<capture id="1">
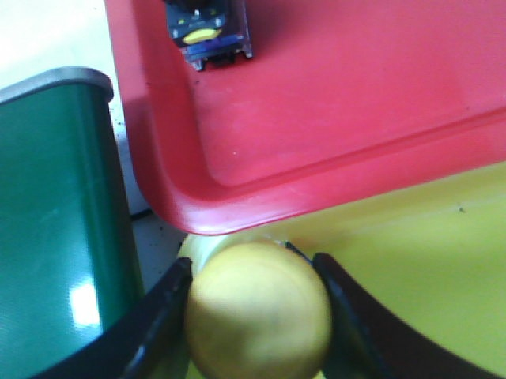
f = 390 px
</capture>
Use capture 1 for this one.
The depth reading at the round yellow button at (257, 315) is 3.4 in.
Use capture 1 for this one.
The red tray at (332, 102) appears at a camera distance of 7.2 in.
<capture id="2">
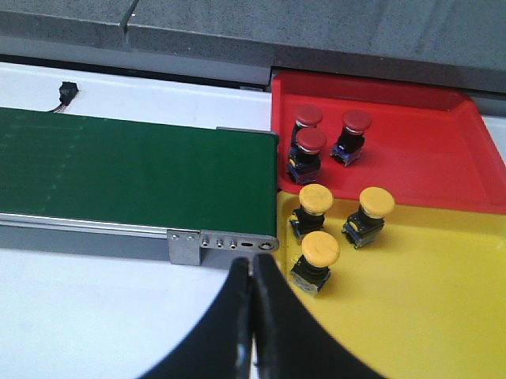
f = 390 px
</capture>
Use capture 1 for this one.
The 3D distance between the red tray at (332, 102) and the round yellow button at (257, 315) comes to 4.8 in.
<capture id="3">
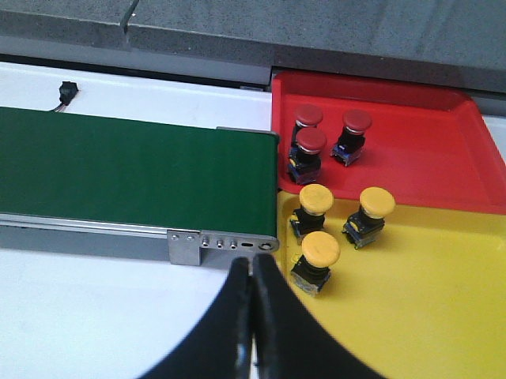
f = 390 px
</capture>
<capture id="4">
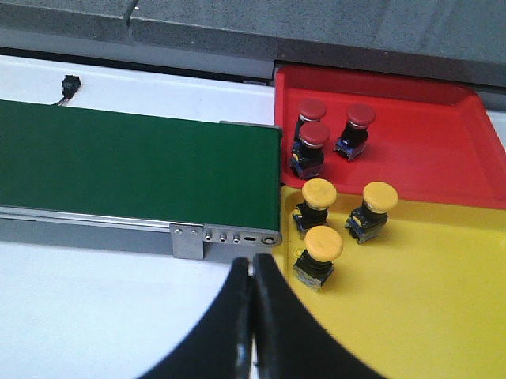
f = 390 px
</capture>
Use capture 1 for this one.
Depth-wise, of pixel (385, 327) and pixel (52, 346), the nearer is pixel (385, 327).
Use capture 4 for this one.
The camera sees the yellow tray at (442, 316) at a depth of 16.6 in.
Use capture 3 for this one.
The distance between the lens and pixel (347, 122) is 19.9 in.
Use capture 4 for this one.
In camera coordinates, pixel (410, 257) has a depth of 18.3 in.
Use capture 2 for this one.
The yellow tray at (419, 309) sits 16.9 in from the camera.
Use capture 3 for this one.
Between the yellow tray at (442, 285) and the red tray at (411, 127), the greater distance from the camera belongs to the red tray.
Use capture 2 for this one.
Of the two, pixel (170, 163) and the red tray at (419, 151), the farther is the red tray at (419, 151).
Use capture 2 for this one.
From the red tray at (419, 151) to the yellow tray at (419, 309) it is 10.1 in.
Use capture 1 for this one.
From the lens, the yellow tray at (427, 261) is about 6.4 in away.
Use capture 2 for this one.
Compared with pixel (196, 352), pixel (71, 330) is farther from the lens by 12.5 in.
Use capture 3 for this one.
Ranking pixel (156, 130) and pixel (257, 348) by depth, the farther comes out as pixel (156, 130).
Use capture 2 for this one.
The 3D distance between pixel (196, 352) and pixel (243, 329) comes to 0.5 in.
